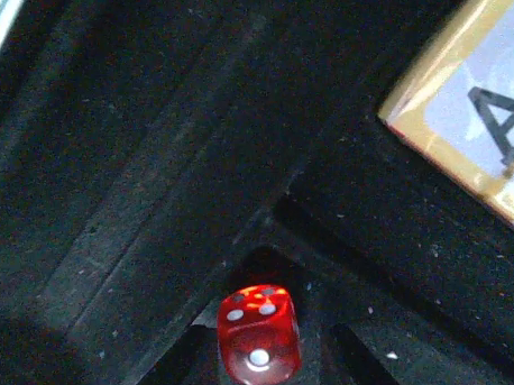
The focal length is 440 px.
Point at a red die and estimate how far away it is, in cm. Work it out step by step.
Location: (257, 330)
Opposite edges: (219, 341), (297, 330)
Size in the image = sqrt((297 - 219)^2 + (341 - 330)^2) = 79 px
Physical size ≈ 1.6 cm
Distance = focal length * physical size / size in the image = 440 * 1.6 / 79 = 8.9 cm
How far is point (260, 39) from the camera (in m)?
0.08
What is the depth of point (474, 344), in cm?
10.2
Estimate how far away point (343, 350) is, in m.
0.07
